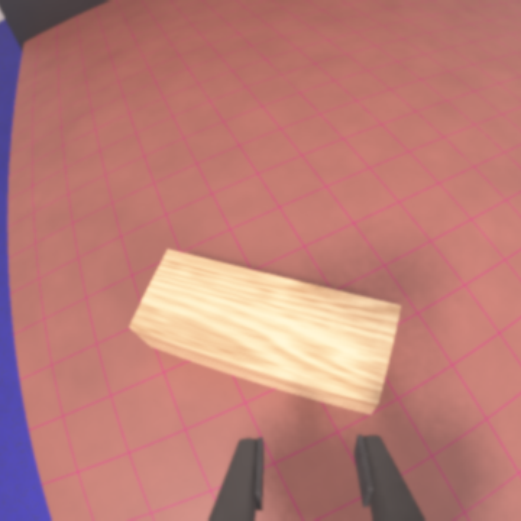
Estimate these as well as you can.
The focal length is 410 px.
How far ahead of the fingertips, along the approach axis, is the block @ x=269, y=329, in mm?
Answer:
approximately 91mm
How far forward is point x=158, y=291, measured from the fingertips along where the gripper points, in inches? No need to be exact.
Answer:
approximately 5in
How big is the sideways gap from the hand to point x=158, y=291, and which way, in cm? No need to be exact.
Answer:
left: 8cm
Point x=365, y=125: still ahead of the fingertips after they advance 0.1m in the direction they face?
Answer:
yes
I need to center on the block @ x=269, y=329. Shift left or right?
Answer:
left
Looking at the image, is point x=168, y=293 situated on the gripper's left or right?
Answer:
left
